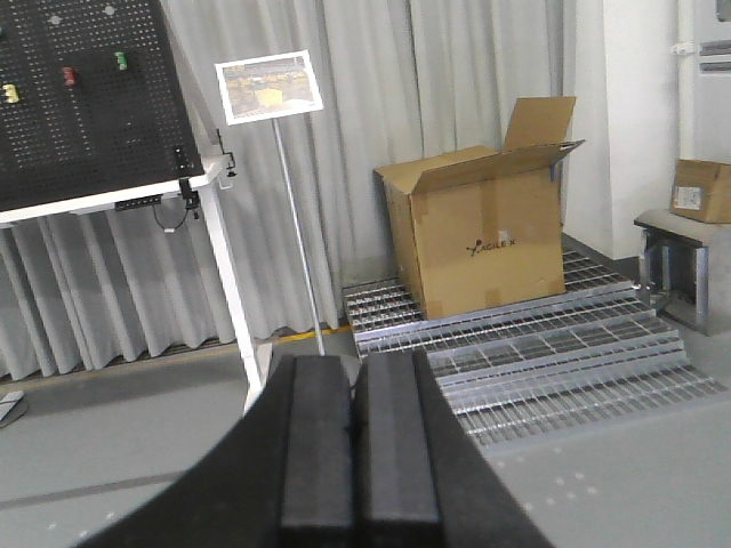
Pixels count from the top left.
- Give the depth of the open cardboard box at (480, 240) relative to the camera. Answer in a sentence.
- In this image, the depth of the open cardboard box at (480, 240) is roughly 185.7 centimeters.
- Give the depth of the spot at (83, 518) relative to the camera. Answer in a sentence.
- In this image, the depth of the spot at (83, 518) is roughly 157.6 centimeters.
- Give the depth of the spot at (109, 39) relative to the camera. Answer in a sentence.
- In this image, the depth of the spot at (109, 39) is roughly 149.2 centimeters.
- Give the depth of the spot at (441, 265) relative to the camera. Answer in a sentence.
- In this image, the depth of the spot at (441, 265) is roughly 186.2 centimeters.
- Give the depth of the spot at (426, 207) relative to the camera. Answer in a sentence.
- In this image, the depth of the spot at (426, 207) is roughly 180.2 centimeters.
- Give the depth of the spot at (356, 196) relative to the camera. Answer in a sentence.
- In this image, the depth of the spot at (356, 196) is roughly 244.5 centimeters.
